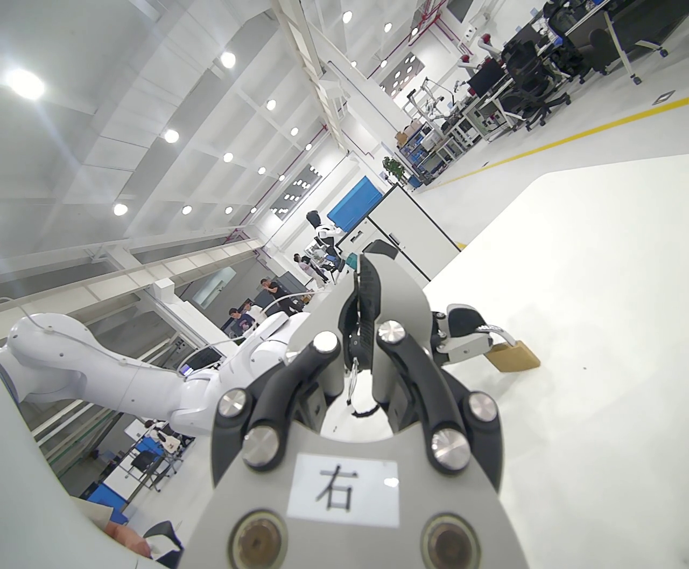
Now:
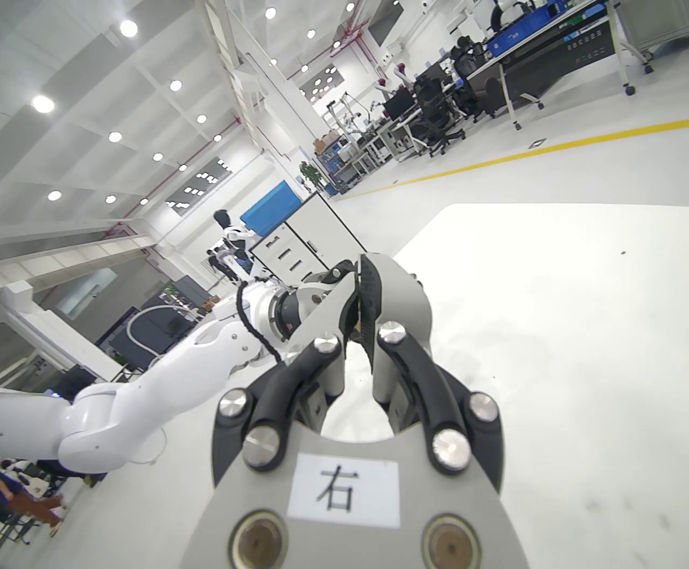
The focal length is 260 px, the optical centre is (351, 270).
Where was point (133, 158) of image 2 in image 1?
[243, 173]
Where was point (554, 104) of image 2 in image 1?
[681, 49]
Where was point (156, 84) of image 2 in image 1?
[256, 106]
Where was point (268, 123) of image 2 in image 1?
[352, 124]
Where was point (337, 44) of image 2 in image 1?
[415, 31]
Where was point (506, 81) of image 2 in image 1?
[615, 29]
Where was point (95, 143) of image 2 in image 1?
[213, 164]
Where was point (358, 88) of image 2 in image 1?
[440, 71]
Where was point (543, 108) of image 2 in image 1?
[667, 55]
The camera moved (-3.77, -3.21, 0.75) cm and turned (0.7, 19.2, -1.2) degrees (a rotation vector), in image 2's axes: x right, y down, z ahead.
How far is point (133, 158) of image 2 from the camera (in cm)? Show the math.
Same point in image 1: (243, 173)
Lens distortion: too large to triangulate
Estimated depth ≈ 430.3 cm
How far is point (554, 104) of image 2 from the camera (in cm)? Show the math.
Same point in image 1: (681, 49)
Lens distortion: too large to triangulate
Estimated depth ≈ 232.3 cm
